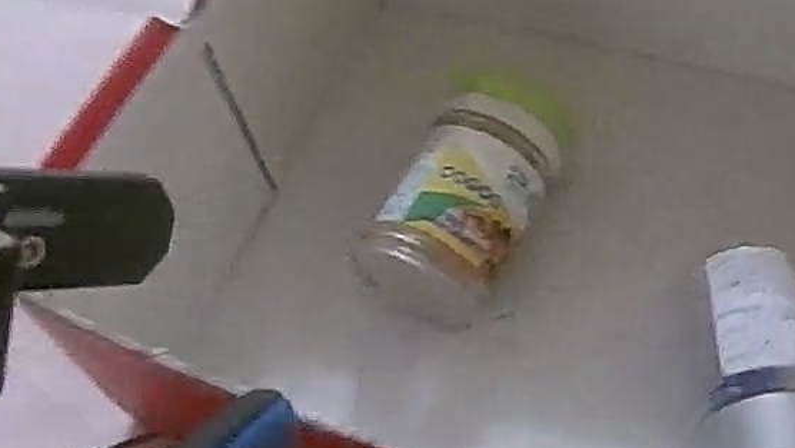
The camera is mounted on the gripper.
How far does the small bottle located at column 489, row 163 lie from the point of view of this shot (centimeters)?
I'd estimate 34.1 centimeters.

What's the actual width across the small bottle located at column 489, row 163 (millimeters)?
It's about 43 millimeters across.

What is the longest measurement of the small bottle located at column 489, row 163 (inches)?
My estimate is 3.4 inches.

